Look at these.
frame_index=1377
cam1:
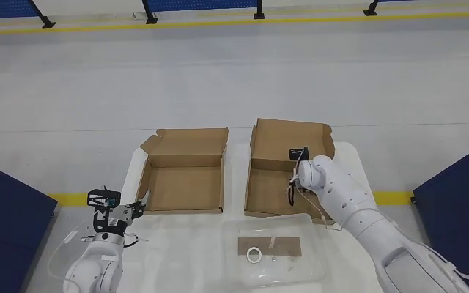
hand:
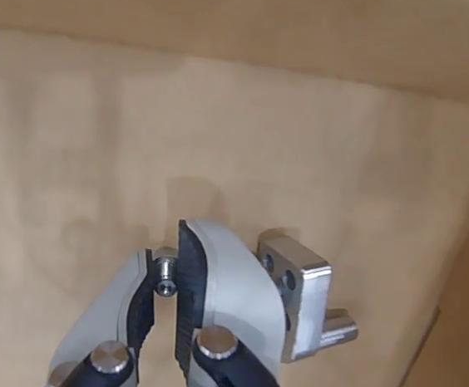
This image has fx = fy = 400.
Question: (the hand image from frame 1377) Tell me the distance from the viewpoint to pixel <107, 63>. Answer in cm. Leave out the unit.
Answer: 11.5

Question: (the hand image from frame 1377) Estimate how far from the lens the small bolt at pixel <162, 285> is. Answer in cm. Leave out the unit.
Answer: 12.2

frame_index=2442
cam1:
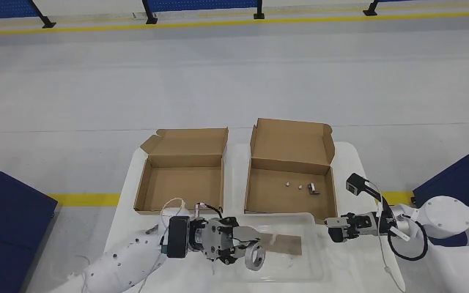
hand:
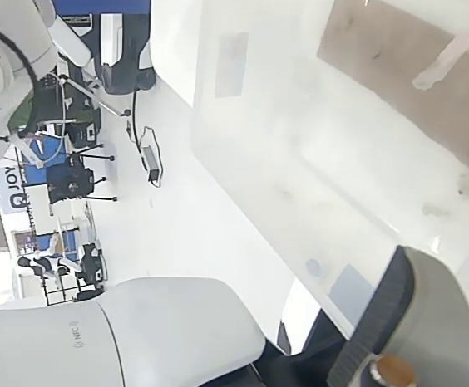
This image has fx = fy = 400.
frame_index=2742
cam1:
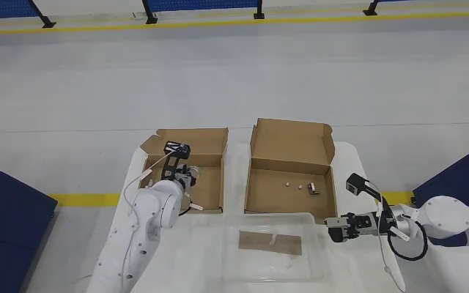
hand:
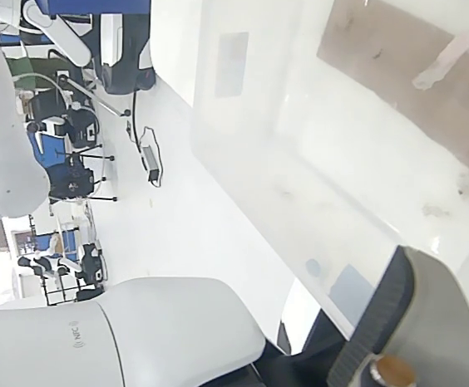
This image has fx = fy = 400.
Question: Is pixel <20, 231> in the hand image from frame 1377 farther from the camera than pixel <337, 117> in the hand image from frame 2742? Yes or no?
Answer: no

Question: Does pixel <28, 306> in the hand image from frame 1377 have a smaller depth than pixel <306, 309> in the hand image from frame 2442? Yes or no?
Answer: yes

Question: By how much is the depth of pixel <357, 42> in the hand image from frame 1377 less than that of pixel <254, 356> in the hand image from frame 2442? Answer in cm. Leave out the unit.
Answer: 41.0

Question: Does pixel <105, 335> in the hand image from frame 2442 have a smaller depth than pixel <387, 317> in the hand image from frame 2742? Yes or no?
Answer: no

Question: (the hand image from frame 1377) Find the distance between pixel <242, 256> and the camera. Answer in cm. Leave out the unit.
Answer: 11.1

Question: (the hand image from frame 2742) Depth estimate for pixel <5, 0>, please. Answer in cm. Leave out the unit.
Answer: 332.5

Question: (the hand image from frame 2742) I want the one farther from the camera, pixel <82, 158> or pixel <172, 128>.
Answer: pixel <82, 158>

